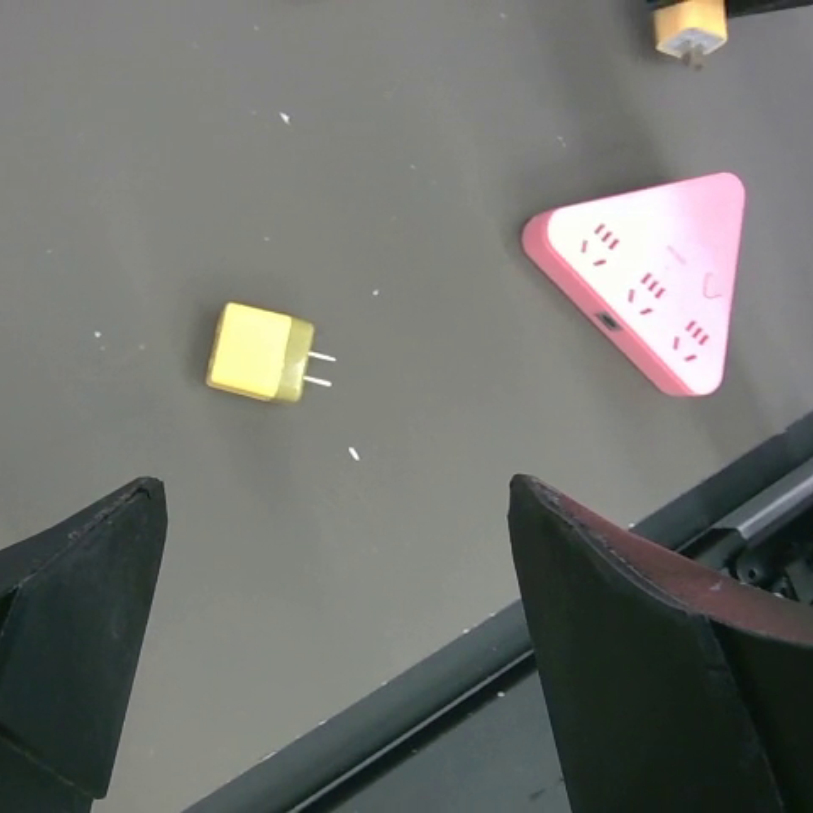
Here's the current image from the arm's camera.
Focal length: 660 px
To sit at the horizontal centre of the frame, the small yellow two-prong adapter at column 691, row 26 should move left.
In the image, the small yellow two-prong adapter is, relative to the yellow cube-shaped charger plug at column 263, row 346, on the right.
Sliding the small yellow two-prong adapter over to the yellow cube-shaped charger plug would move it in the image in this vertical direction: down.
